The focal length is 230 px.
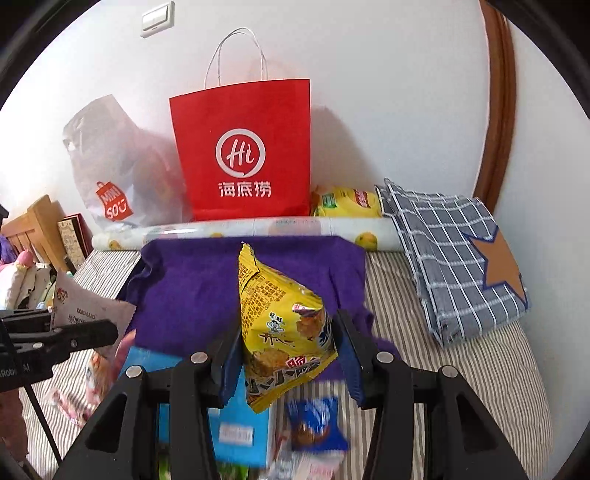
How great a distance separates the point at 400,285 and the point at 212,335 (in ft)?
0.915

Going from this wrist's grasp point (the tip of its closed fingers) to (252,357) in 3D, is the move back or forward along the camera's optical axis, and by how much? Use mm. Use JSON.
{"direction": "back", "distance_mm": 35}

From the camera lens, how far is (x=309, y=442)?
15.5cm

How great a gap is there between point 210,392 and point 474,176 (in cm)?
67.4

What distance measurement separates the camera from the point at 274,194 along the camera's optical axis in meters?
0.373

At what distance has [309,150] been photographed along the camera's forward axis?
0.318 m

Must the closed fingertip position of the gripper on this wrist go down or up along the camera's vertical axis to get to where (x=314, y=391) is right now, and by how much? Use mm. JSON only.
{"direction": "down", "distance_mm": 104}

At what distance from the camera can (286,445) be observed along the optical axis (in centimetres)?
15.7

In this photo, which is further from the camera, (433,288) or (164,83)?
(164,83)

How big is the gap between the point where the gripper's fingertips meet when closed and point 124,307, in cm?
12.6

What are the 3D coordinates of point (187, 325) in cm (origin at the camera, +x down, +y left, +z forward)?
(8.9, 13.5, 26.5)

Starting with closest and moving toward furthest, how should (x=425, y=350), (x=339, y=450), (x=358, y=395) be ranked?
(x=358, y=395) → (x=339, y=450) → (x=425, y=350)

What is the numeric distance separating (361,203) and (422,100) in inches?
11.07

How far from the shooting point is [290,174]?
349 millimetres

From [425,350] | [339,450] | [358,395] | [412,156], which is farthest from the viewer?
[412,156]

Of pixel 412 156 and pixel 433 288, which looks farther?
pixel 412 156

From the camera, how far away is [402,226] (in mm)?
352

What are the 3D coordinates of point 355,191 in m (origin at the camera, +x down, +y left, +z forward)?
(-0.138, -0.135, 0.452)

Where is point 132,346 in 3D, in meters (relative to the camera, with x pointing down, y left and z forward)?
(0.094, 0.166, 0.182)

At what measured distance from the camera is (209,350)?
0.083m

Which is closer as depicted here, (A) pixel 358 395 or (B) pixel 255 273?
(A) pixel 358 395

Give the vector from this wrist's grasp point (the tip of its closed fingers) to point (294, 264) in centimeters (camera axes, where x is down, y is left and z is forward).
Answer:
(-2.5, -0.4, 22.0)

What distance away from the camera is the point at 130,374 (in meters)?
0.060

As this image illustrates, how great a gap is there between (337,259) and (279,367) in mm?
251

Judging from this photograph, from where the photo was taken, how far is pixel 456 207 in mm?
376

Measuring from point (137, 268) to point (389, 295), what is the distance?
39.4cm

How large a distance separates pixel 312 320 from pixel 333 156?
437mm
